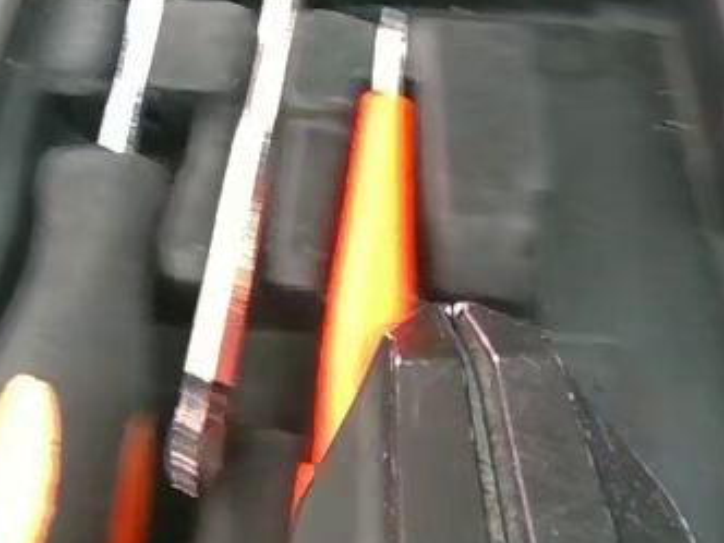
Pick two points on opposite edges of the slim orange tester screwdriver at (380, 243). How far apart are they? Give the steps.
True size ≈ 1.2 cm
Endpoints: (336, 237), (418, 249)
Size in the image = sqrt((418 - 336)^2 + (249 - 237)^2) = 83 px
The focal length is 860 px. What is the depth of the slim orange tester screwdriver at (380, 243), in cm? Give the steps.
Distance = focal length * true size / size in the image = 860 * 1.2 / 83 = 12.4 cm
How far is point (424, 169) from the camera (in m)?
0.13
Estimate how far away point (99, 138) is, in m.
0.14
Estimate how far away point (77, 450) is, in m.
0.10
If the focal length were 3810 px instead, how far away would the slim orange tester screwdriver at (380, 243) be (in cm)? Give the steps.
Distance = focal length * true size / size in the image = 3810 * 1.2 / 83 = 55.1 cm
